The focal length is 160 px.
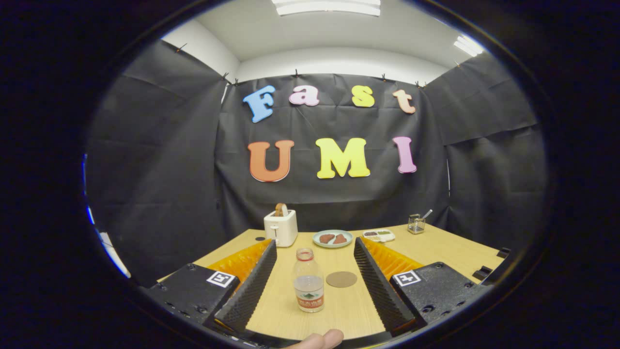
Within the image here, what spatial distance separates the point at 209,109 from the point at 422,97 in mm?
1847

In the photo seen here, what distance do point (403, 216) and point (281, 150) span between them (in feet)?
3.21

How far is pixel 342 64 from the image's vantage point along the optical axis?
1.15 meters

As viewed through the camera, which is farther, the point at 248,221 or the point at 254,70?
the point at 254,70

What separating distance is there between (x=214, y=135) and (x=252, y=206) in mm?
664

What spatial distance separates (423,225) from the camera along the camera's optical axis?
67.3 cm

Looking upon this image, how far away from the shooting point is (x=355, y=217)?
3.115 feet

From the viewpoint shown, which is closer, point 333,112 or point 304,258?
point 304,258

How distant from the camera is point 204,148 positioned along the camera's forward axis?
2.859 ft

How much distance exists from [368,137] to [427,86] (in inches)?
41.75

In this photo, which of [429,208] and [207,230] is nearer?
[207,230]

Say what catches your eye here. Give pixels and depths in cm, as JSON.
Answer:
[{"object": "round brown coaster", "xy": [341, 278], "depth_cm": 38.7}, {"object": "pale green plate", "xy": [332, 238], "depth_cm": 69.6}, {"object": "white toaster", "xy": [281, 227], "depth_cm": 65.1}]

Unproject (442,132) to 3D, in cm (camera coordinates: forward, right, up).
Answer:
(96.7, 110.6, 47.9)

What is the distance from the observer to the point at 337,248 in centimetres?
59.6

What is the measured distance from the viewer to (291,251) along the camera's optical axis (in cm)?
59.2

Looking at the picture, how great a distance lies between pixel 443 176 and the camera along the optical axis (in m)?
0.96

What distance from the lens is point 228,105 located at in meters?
1.02

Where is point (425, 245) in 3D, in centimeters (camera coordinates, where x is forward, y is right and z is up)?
(52.6, 49.5, -33.1)
